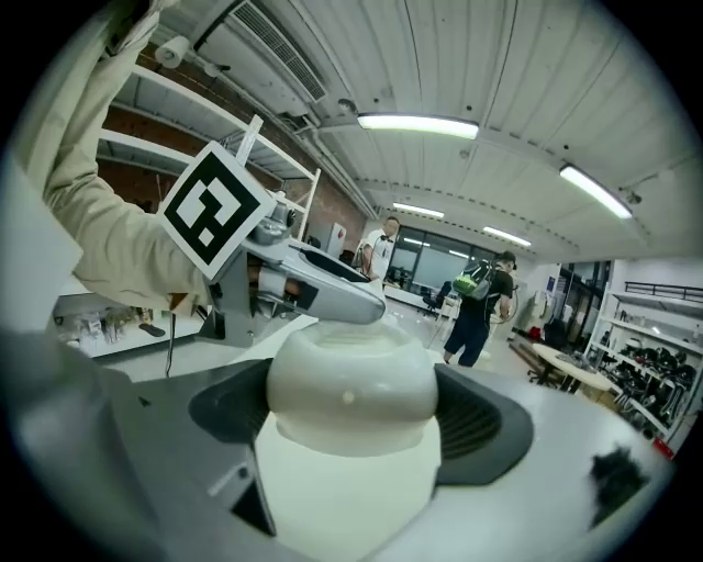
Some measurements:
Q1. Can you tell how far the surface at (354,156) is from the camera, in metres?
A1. The surface at (354,156) sits about 2.59 metres away.

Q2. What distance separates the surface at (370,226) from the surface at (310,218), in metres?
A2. Around 2.67 metres.

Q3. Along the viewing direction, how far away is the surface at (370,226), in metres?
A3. The surface at (370,226) sits about 5.03 metres away.

